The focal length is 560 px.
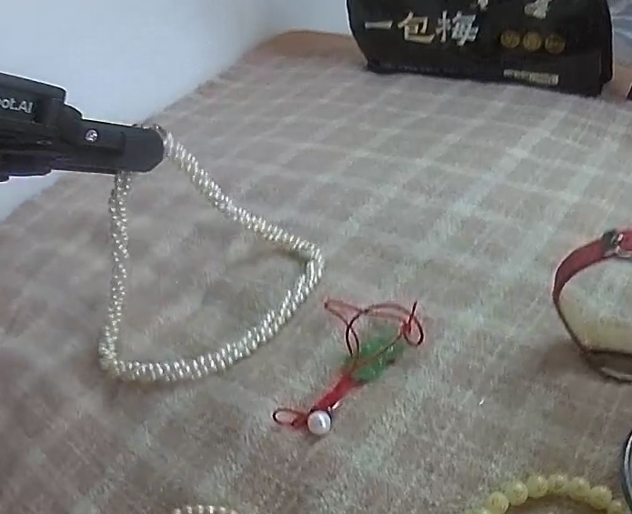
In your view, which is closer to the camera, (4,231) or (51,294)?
(51,294)

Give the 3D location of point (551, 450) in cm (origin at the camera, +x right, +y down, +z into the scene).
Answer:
(8.2, 6.5, 17.3)

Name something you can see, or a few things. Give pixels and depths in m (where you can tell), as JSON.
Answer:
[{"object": "pearl necklace", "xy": [213, 301]}, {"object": "blanket", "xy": [493, 228], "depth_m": 0.286}]

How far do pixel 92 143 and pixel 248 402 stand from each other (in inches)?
4.99

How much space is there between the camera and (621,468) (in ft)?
0.513

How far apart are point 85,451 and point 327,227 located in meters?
0.173

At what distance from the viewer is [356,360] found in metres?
0.230

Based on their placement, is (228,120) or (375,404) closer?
(375,404)

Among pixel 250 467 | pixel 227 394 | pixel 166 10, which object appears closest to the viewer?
pixel 250 467

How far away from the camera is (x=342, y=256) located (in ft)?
0.960

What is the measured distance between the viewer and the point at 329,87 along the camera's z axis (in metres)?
0.521

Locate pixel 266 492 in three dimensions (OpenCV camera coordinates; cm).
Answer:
(-1.9, 8.3, 18.8)

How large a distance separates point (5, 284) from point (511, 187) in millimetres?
354

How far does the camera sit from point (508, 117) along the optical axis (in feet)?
1.320

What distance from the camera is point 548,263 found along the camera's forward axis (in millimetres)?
256

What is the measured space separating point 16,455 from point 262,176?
0.775 ft

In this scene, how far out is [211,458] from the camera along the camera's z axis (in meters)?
0.207

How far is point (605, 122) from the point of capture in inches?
15.06
